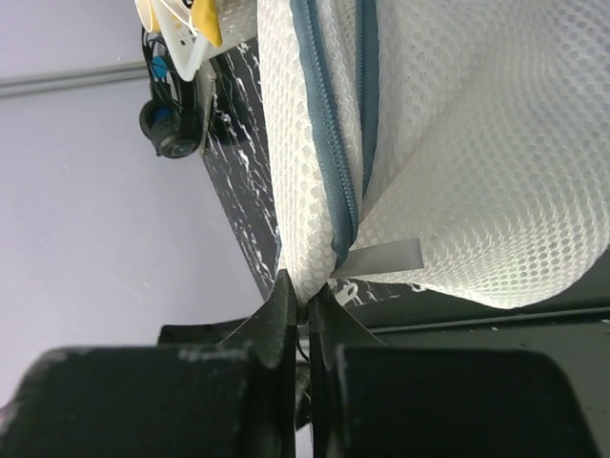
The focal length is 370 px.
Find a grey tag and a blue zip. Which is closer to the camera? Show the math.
Grey tag: pixel (381, 258), depth ≈ 13.6 cm
Blue zip: pixel (329, 143), depth ≈ 10.4 cm
Comparison: 10.4 < 13.6
Closer to the camera: blue zip
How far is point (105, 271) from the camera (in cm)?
75.6
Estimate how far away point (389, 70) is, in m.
0.140
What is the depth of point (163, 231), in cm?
81.7
